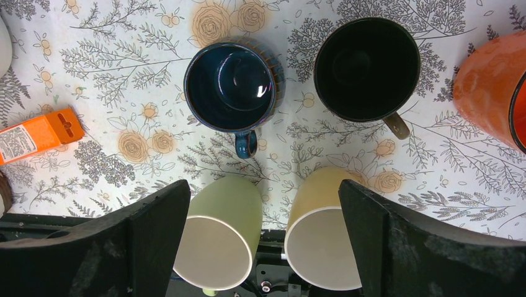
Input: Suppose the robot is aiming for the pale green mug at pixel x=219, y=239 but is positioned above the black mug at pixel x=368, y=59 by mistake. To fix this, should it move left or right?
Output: left
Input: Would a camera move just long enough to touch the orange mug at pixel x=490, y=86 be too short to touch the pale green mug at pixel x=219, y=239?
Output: yes
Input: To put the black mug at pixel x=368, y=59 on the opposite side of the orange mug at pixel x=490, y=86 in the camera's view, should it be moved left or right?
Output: right
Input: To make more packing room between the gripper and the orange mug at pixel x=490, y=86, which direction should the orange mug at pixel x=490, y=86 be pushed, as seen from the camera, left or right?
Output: right
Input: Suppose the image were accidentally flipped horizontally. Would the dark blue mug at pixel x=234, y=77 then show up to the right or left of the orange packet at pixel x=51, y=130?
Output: left
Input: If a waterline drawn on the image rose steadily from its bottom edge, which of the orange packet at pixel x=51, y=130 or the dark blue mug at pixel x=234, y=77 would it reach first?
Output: the orange packet
